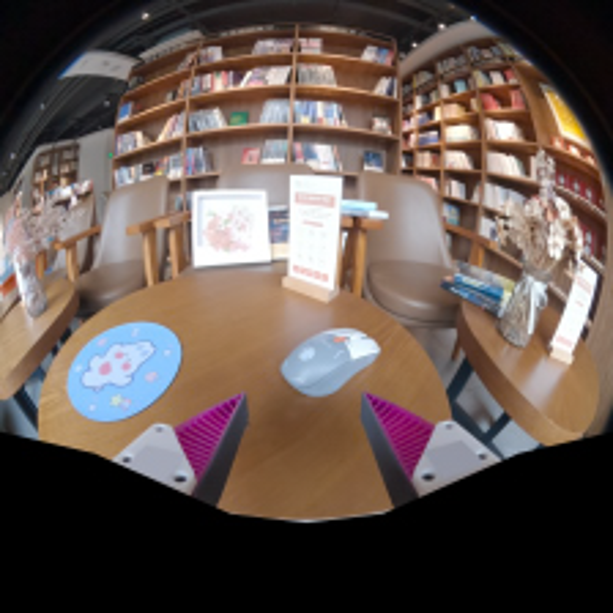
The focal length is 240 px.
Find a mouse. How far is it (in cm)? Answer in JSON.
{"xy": [327, 359], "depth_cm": 25.1}
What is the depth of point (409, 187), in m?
0.98
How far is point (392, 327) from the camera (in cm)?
36.6
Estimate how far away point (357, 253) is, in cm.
75.0
